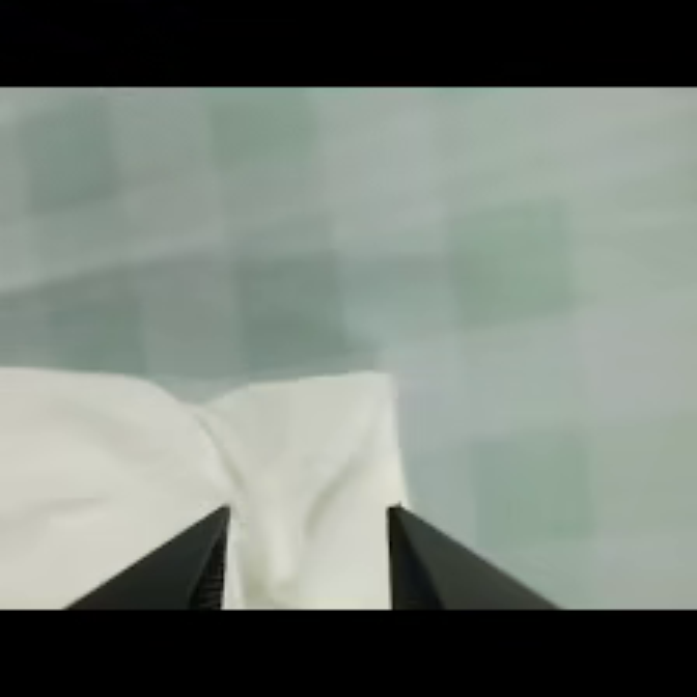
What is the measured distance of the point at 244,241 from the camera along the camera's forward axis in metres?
0.27

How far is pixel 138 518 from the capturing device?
0.947 ft

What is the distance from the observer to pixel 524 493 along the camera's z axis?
0.26 metres

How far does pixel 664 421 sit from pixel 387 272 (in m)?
0.11

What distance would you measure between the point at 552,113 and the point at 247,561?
19.5 centimetres

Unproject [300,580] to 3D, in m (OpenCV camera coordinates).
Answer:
(-0.001, 0.075, 0.276)

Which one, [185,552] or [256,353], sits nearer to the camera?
[185,552]

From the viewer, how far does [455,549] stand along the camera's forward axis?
0.16 m

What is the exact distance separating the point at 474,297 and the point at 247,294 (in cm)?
8.4

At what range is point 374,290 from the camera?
25.9cm

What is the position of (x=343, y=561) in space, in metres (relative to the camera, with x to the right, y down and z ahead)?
(0.016, 0.067, 0.272)

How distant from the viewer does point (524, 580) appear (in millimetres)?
259

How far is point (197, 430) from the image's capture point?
0.28 meters

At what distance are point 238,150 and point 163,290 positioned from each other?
0.06 meters

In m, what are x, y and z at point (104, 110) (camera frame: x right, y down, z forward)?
(-0.077, -0.107, 0.276)

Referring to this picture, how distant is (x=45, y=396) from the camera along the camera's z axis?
0.969ft

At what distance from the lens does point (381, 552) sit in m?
0.27

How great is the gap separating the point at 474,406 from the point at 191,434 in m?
0.11

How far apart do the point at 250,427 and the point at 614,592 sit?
0.14 meters

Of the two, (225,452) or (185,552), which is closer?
(185,552)
